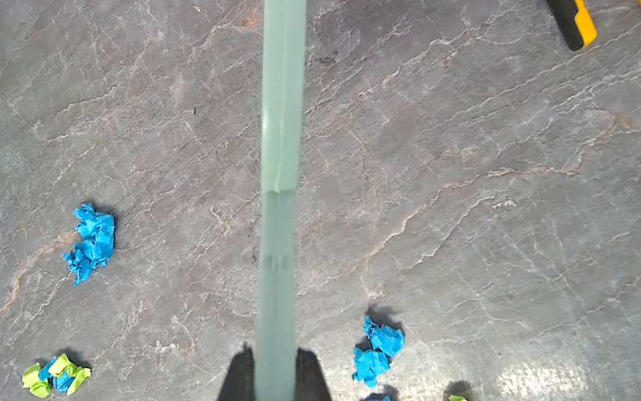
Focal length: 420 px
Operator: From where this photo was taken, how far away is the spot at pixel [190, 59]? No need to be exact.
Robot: approx. 12in
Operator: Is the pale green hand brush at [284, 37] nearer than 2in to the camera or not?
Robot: no
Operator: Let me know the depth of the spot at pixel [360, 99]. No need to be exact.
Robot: approx. 11in
